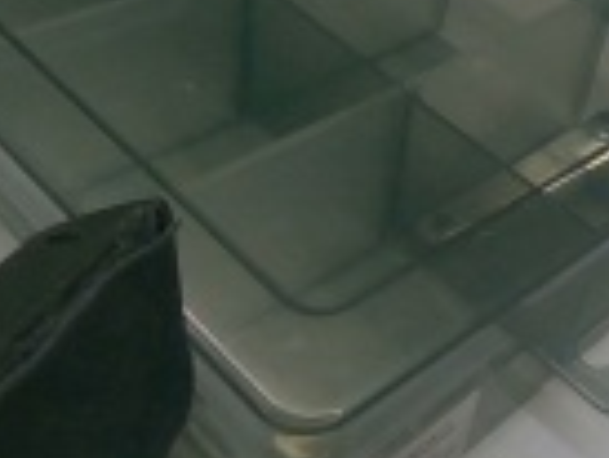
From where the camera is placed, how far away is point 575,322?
149mm

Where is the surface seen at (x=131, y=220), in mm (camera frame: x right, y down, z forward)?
(-14, -1, 90)

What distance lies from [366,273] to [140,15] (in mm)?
85

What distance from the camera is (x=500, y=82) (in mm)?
187

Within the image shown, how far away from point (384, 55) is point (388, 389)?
14.5 cm

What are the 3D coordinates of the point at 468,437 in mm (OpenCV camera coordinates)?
(29, 36, 167)

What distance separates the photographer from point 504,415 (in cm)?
17.3

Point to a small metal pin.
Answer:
(575, 162)

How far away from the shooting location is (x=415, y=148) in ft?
0.582

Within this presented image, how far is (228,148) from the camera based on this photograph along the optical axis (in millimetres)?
225

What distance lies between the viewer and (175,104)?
214 millimetres

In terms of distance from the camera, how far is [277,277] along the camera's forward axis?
0.133 m

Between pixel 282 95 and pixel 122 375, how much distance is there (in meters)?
0.138

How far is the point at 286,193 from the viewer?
0.547 feet

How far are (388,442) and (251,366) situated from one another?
0.022 metres
